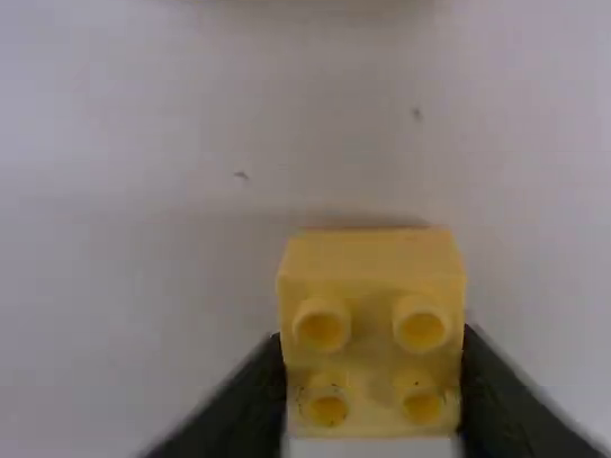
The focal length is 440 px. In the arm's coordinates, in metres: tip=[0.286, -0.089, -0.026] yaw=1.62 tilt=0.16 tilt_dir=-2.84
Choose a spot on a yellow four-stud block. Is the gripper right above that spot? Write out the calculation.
Yellow four-stud block: at (371, 302)
Going straight down, the gripper lands at: (372, 351)
Gap right in the picture ~ 0.000 m
Gap up in the picture ~ 0.021 m
Picture right, in the arm's axes = (cos(yaw), sin(yaw)) = (cos(1.62), sin(1.62)) = (-0.049, 0.999)
Picture up, in the arm's axes = (-sin(yaw), cos(yaw)) = (-0.999, -0.049)
Move = gap right * picture right + gap up * picture up = 0.000 * (-0.049, 0.999) + 0.021 * (-0.999, -0.049) = (-0.021, -0.001) m
New position = tip + move = (0.286, -0.089) + (-0.021, -0.001) = (0.265, -0.090) m
Length of the move = sqrt((-0.021)**2 + (-0.001)**2) = 0.021 m
Lined up (within 0.02 m)? 0.021 >= 0.02, so no
